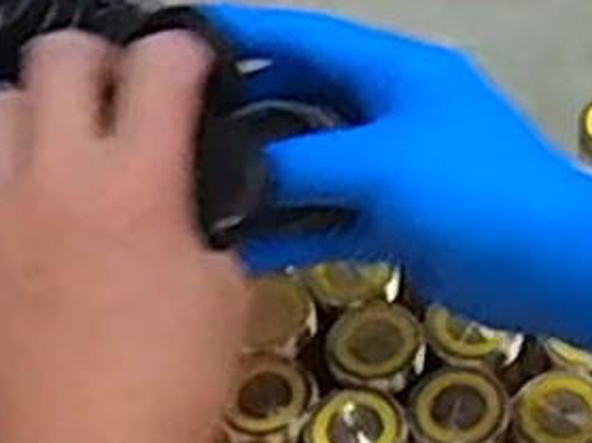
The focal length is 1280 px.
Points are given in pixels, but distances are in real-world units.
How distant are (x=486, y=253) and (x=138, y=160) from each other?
110 mm

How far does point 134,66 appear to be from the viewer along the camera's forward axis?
1.320ft

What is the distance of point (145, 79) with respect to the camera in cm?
39.9

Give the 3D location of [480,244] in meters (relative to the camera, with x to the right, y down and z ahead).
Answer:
(0.058, 0.007, 0.404)

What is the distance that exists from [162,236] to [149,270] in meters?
0.011

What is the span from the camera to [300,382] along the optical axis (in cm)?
50.9

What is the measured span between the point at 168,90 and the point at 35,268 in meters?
0.067

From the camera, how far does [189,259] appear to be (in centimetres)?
39.0

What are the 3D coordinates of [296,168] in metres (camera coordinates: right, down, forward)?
(0.000, -0.017, 0.420)

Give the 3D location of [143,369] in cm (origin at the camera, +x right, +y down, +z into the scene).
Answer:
(-4.3, 4.3, 37.8)

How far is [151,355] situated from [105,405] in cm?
2.0

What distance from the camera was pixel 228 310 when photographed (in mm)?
399

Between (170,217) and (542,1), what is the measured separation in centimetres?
36.9

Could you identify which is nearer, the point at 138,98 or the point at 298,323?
the point at 138,98

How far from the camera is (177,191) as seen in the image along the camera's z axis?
39.0 cm

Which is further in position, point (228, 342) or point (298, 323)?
point (298, 323)

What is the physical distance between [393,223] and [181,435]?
9.4 cm

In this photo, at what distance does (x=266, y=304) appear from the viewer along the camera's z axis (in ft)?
1.732

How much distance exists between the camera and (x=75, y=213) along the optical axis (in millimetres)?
375

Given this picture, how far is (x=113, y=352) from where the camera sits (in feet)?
1.224
